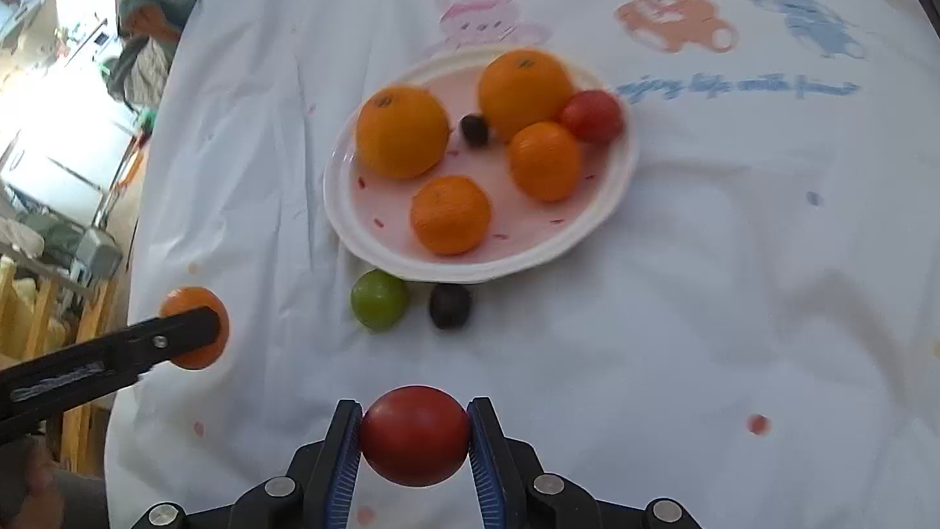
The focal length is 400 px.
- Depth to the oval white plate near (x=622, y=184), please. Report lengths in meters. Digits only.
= 0.175
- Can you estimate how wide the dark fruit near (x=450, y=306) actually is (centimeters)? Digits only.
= 2.3
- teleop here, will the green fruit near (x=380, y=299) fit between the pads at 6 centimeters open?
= Yes
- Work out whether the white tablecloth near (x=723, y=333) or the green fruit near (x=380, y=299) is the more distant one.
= green fruit
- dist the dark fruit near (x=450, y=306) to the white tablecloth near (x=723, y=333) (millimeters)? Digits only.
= 139
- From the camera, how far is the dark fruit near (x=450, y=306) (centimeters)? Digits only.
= 20.1
